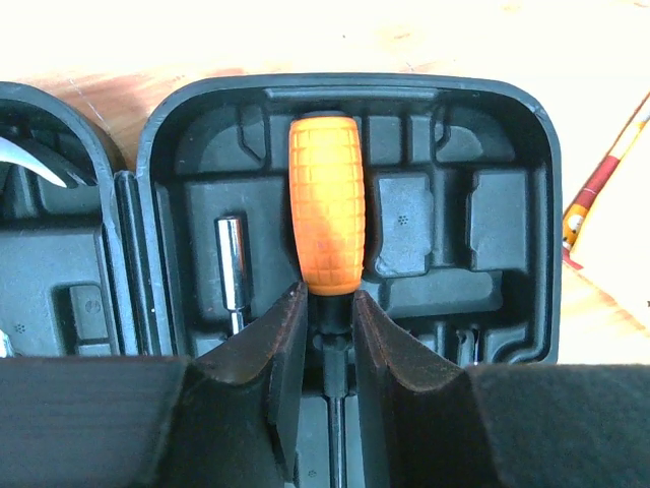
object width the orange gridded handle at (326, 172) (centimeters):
2.5
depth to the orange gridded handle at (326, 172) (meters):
0.133
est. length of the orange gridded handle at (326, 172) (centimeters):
6.1
